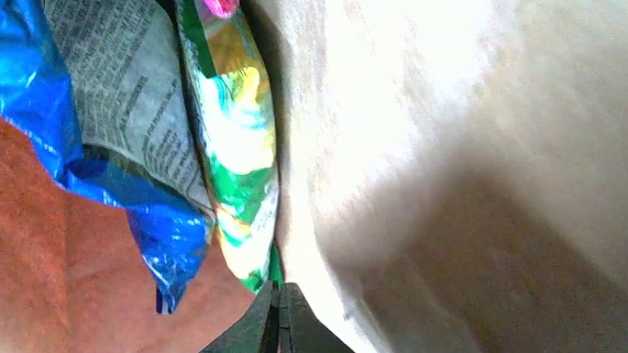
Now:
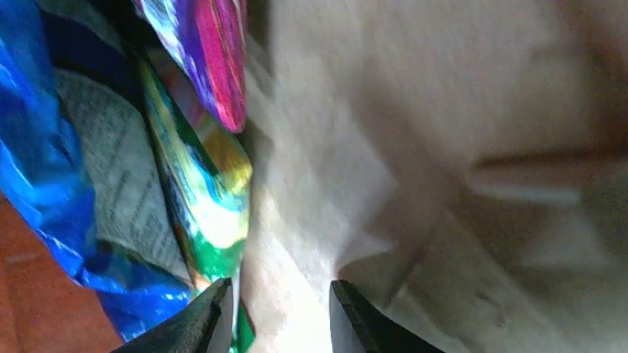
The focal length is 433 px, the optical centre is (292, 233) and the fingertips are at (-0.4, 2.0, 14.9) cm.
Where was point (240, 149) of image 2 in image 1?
[257, 52]
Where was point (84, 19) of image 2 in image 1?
out of view
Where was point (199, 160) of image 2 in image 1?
[196, 58]
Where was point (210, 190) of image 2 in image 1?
[220, 100]
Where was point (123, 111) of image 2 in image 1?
[144, 8]
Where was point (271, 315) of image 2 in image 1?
[300, 261]
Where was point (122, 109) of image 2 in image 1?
[143, 5]
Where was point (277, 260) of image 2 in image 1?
[306, 201]
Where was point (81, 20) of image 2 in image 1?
out of view
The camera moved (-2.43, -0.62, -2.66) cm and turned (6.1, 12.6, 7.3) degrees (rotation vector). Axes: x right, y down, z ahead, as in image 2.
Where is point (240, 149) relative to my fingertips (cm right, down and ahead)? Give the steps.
In image 1: (257, 52)
Lens distortion: small
Without the rotation = (257, 52) rotated by (-6.1, -12.6, -7.3) degrees = (141, 109)
Disparity in x = 141 - 240 = -99 px
Pixels from centre = 141 - 292 = -151 px
Depth = (focal length · move right - pixels from centre · move ahead) / disparity = (433 · (-2.43) - (-151) · (-2.66)) / (-99) = (-1052.19 - 401.66) / (-99) = -1453.85 / (-99) = 14.7 cm
Right of the camera = (x - centre x) · depth / focal length = (240 - 292) · 14.7 / 433 = -1.8 cm
Down from the camera = (y - centre y) · depth / focal length = (149 - 233) · 14.7 / 433 = -2.9 cm
From the fingertips = (right, down, depth) - fingertips = (-1.8, -2.9, 14.7) - (-0.4, 2.0, 14.9) = (-1.4, -4.9, -0.2) cm
Is that point where the fingertips would close? no
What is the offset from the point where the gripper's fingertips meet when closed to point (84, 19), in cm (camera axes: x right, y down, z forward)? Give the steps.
In image 1: out of view, so can't triangulate
Depth ≈ 15.5 cm
Right of the camera ≈ -7.6 cm
Down from the camera ≈ -7.8 cm
From the fingertips = (right, down, depth) - fingertips = (-7.6, -7.8, 15.5) - (-0.4, 2.0, 14.9) = (-7.2, -9.8, 0.6) cm
Is that point where the fingertips would close? no
